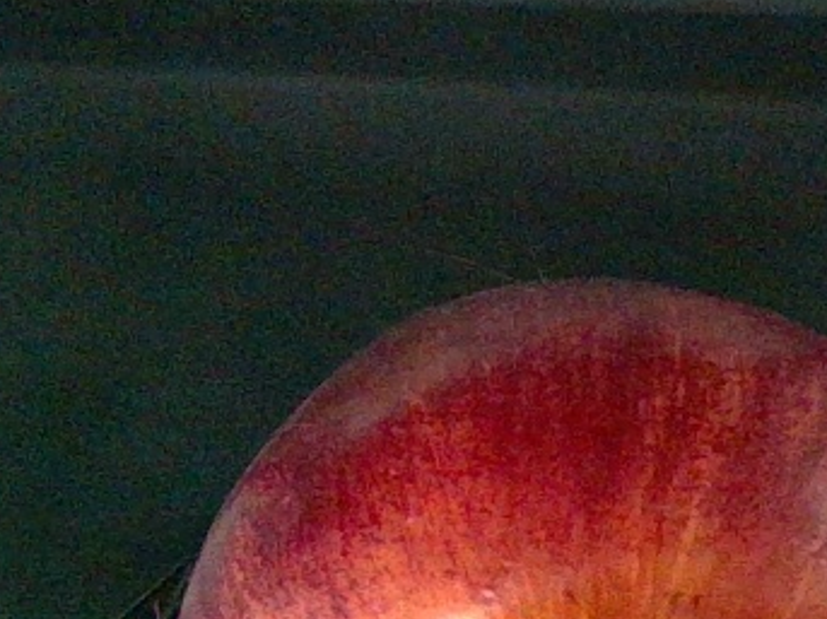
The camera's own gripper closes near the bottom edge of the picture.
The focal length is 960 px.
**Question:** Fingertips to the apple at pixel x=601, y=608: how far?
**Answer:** 1.6 inches

